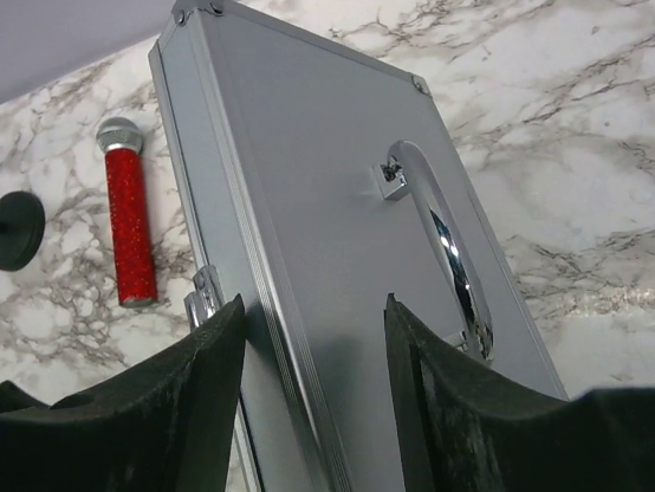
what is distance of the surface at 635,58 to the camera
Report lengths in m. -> 0.364 m
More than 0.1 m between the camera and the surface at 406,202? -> yes
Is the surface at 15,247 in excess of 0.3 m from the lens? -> yes
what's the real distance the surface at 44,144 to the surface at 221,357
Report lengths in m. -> 0.703 m
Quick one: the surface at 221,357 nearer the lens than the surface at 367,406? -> yes
